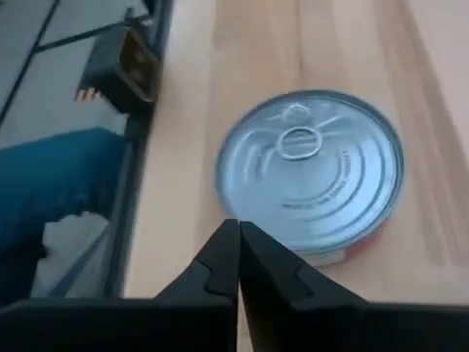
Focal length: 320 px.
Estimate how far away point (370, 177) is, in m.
0.133
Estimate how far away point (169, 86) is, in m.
0.252
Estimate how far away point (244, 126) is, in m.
0.169
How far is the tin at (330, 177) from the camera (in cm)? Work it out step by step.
Real size ≈ 8.4 cm
Opposite edges: (237, 124), (390, 212)
Size in the image = √((390 − 237)² + (212 − 124)²) = 177 px
Depth = focal length × real size ÷ size in the image = 320 × 8.4 ÷ 177 = 15.2 cm
